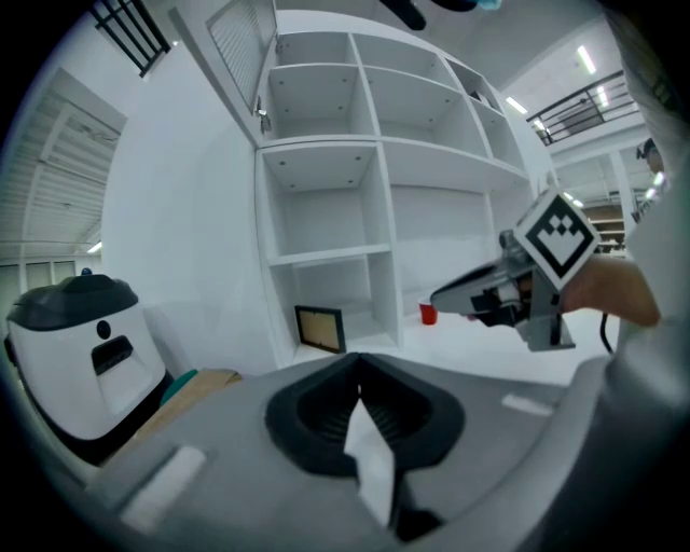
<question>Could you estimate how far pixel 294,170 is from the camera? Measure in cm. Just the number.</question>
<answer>37.4</answer>
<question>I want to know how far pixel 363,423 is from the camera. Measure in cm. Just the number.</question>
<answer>20.0</answer>
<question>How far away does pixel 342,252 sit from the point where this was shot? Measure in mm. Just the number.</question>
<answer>324</answer>
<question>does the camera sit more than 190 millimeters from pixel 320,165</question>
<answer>yep</answer>
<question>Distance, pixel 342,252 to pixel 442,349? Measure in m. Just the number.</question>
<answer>0.338</answer>
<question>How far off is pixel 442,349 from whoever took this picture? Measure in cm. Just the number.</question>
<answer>35.1</answer>
